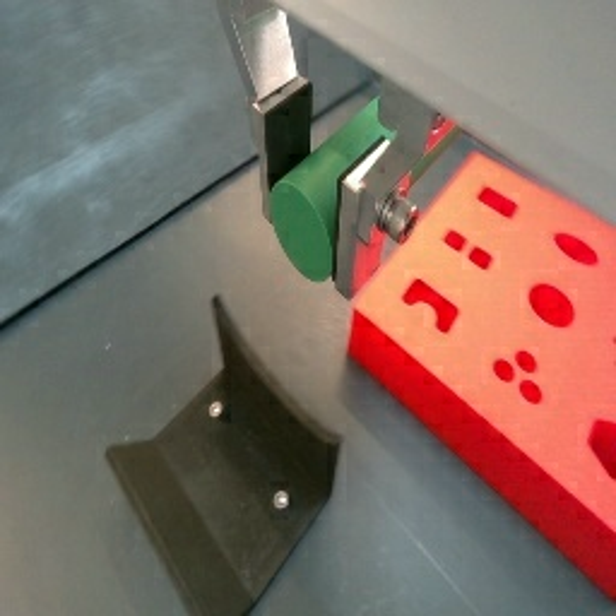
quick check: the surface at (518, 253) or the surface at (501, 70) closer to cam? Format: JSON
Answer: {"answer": "surface at (501, 70)"}
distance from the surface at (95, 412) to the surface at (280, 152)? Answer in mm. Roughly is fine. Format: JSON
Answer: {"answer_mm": 253}
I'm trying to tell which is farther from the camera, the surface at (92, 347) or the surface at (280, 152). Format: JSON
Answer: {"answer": "surface at (92, 347)"}
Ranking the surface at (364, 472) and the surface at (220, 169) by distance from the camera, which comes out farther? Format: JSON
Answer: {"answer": "surface at (220, 169)"}
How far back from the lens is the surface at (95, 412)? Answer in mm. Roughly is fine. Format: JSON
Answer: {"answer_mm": 306}
